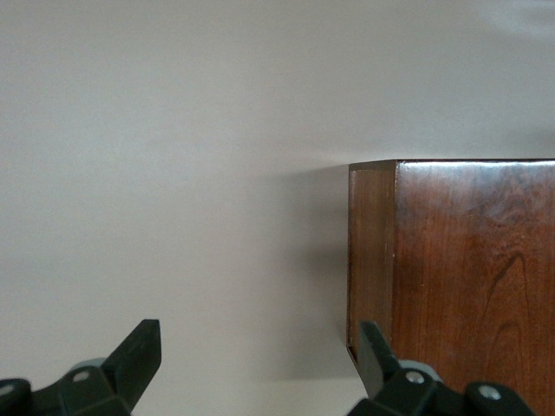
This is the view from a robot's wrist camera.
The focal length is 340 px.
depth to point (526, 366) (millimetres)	426
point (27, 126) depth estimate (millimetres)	564
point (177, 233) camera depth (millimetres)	595
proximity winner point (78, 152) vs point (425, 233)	point (425, 233)
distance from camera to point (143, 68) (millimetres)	564
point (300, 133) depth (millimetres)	588
